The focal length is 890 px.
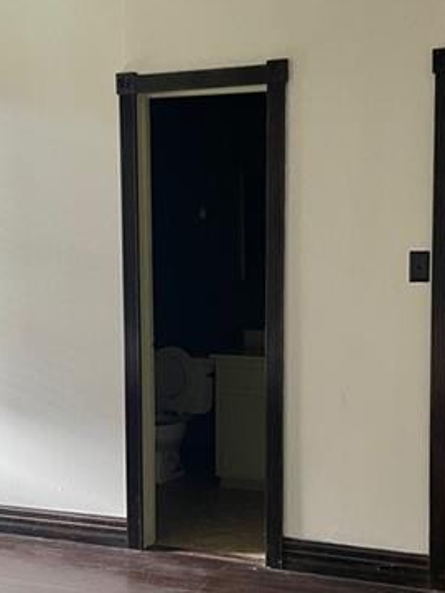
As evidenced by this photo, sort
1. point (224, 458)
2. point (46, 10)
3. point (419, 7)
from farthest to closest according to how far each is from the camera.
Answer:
point (224, 458)
point (46, 10)
point (419, 7)

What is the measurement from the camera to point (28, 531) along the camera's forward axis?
4.25 metres

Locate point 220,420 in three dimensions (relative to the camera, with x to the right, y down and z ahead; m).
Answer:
(-0.01, 0.72, 5.06)

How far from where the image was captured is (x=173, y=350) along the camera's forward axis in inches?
210

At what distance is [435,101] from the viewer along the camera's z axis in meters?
3.44

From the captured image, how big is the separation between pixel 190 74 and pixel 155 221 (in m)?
1.80

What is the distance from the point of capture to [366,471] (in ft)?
11.9

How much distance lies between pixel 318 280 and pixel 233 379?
1.49 metres

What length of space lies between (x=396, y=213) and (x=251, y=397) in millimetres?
1769

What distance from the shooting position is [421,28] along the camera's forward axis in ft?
11.4

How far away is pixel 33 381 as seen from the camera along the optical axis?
422 cm

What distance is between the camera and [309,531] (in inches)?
147

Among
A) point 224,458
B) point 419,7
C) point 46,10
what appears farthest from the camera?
point 224,458

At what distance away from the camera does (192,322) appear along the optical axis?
560cm

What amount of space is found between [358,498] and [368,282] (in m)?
0.90

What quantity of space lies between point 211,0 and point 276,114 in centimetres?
57

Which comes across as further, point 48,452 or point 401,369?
point 48,452

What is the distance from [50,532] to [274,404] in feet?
4.33

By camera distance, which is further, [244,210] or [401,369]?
[244,210]

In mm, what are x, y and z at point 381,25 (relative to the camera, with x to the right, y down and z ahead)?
(625, -1061, 3525)

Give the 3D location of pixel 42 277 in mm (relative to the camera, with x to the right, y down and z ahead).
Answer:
(-844, -86, 4169)

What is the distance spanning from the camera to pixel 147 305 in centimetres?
401
